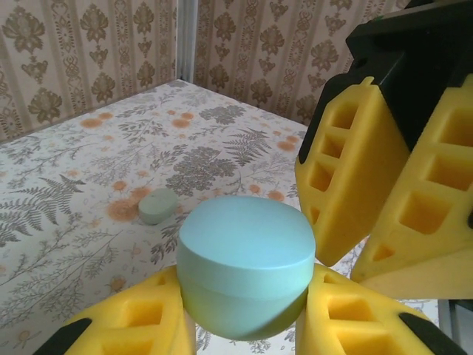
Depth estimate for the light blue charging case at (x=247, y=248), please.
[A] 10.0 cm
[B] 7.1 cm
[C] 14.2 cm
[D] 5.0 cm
B
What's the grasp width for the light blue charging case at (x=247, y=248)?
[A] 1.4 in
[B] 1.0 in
A
